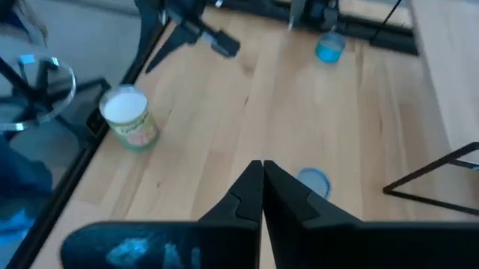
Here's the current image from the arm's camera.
What lateral offset do the fingertips have to make up to be aligned with the green can at pixel [123, 101]?
=> 0.184 meters left
What is the projected distance from the fingertips to the green can at pixel [123, 101] along the approach direction?
=> 0.261 meters
